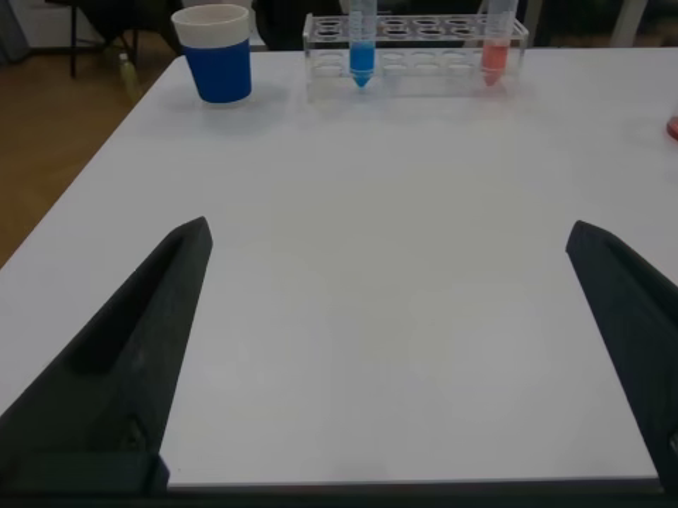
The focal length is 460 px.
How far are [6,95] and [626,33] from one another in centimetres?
284.3

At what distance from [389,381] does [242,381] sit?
3.15 inches

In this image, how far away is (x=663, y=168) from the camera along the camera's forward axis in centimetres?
39.7

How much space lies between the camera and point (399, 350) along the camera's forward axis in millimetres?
261

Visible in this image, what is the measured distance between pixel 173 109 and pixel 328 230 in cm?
28.2

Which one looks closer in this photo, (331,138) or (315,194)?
(315,194)

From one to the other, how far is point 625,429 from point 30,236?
0.41 m

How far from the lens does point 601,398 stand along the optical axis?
234mm

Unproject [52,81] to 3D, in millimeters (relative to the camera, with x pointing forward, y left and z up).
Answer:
(2454, 1520, 921)

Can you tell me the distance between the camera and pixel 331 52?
1.917ft

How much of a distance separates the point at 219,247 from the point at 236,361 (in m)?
0.10

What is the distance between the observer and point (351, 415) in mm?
233

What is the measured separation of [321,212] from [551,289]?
0.581 feet

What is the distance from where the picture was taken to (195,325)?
0.28 m

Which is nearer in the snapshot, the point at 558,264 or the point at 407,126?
the point at 558,264

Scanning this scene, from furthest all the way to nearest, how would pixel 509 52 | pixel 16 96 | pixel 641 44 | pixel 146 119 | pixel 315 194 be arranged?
pixel 641 44 > pixel 16 96 > pixel 509 52 > pixel 146 119 > pixel 315 194

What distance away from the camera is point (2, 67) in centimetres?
263.1

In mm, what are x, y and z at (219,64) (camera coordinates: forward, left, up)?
(474, 123, 197)

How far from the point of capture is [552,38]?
285.1 centimetres

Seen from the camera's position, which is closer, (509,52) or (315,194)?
(315,194)

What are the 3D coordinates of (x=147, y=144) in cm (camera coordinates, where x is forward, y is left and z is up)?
(45.4, 18.8, 10.8)

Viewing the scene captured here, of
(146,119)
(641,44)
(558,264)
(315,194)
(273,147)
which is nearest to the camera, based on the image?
(558,264)

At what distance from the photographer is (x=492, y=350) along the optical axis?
0.26m
